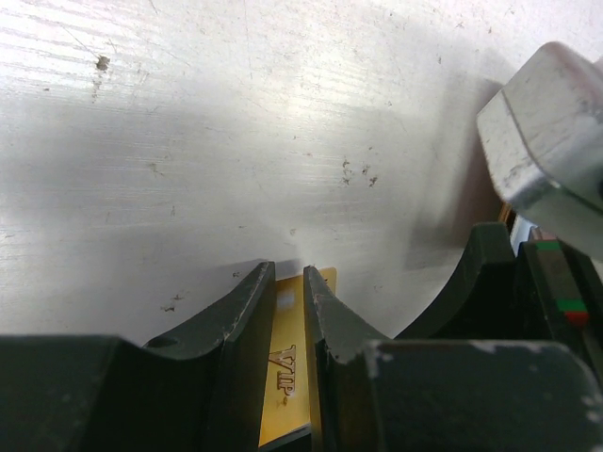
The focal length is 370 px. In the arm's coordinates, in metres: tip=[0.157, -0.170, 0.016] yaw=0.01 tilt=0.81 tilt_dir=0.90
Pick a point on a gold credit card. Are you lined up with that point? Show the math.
Gold credit card: at (285, 413)
Going straight down, the gripper lands at: (278, 267)
Gap right in the image ≈ 0.003 m
Gap up in the image ≈ -0.079 m
Image right, in the arm's axes = (cos(yaw), sin(yaw)) = (cos(0.01), sin(0.01)) = (1.000, 0.010)
Image up, in the arm's axes = (-sin(yaw), cos(yaw)) = (-0.010, 1.000)
Move = gap right * image right + gap up * image up = 0.003 * (1.000, 0.010) + (-0.079) * (-0.010, 1.000) = (0.004, -0.079) m
New position = tip + move = (0.157, -0.170) + (0.004, -0.079) = (0.161, -0.249) m
Distance to move = sqrt(0.004^2 + (-0.079)^2) = 0.079 m
Lined up (within 0.02 m)? 0.079 >= 0.02, so no
